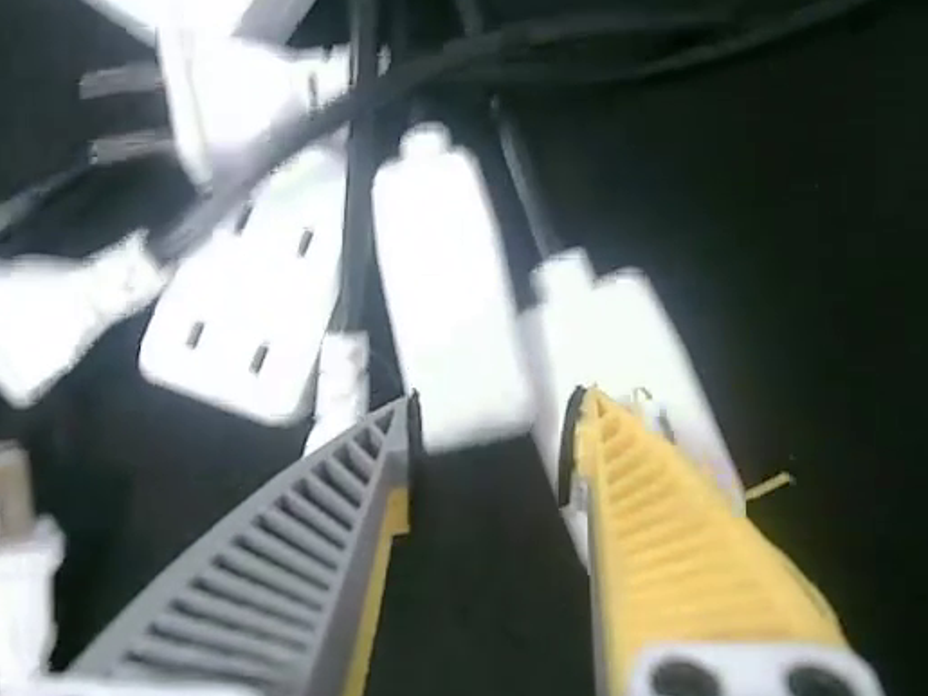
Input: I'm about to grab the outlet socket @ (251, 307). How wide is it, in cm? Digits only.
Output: 3.0
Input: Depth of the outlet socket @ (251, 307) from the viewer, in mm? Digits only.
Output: 155
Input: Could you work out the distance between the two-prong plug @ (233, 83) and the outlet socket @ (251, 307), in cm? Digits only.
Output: 4.1
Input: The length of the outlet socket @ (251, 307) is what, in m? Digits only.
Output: 0.047
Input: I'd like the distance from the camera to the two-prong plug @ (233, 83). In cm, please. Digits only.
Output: 15.2
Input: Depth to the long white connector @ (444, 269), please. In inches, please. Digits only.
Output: 5.9
